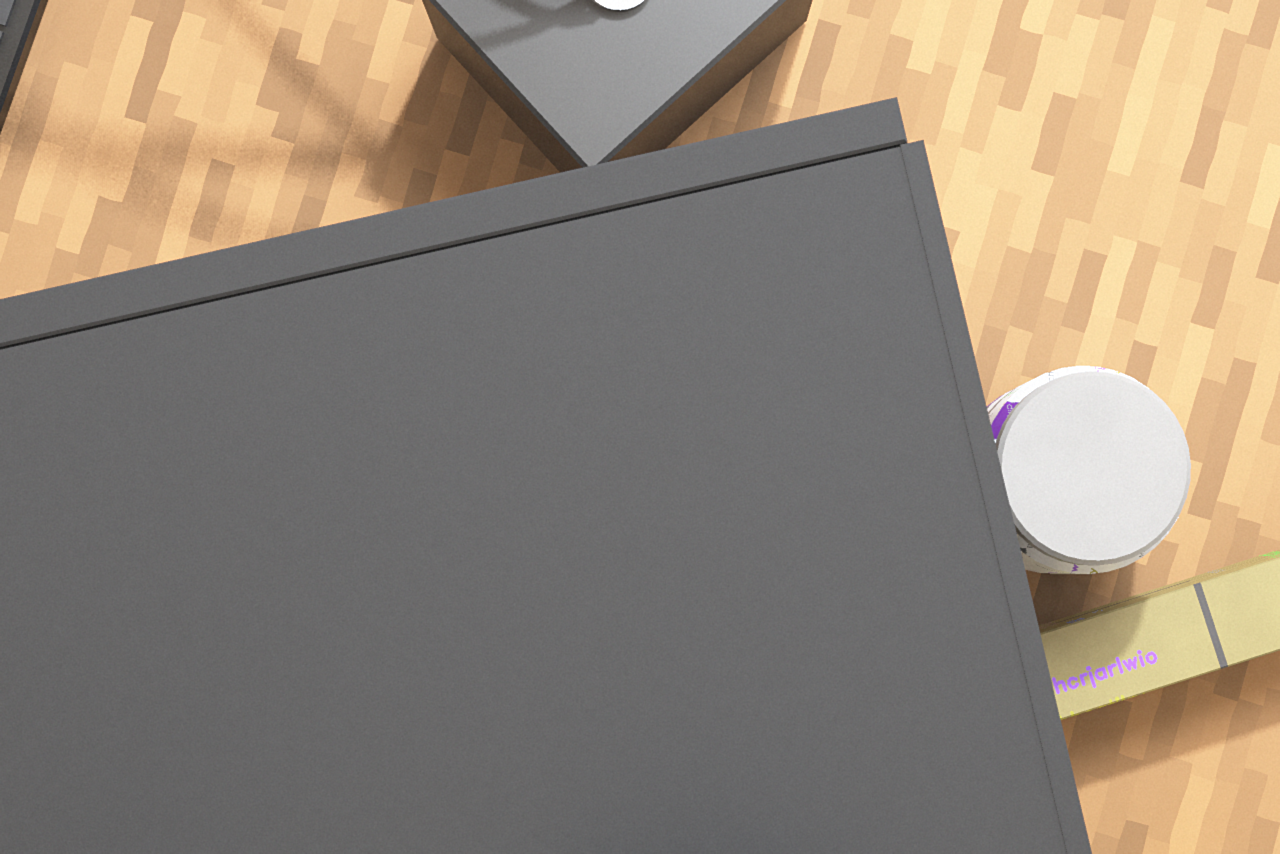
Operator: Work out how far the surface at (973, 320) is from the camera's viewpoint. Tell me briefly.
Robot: 105.0 centimetres, roughly.
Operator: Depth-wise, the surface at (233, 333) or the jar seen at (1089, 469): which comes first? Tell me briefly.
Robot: Pretty sure it's the surface at (233, 333).
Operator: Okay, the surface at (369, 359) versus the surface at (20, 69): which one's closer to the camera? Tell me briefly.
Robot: The surface at (369, 359) is the nearer one.
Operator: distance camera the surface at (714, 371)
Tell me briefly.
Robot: Approximately 70.6 centimetres.
